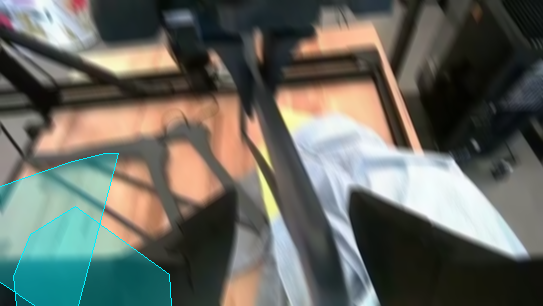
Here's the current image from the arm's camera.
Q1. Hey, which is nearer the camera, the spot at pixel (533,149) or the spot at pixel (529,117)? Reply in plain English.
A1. The spot at pixel (529,117) is nearer.

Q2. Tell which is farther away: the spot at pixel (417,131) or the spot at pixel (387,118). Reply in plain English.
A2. The spot at pixel (417,131), by depth.

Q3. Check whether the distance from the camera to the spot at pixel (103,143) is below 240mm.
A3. no

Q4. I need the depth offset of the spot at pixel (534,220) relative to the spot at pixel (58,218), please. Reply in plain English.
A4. Around 655mm deeper.

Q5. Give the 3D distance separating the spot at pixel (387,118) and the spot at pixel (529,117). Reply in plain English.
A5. Roughly 828mm in a straight line.

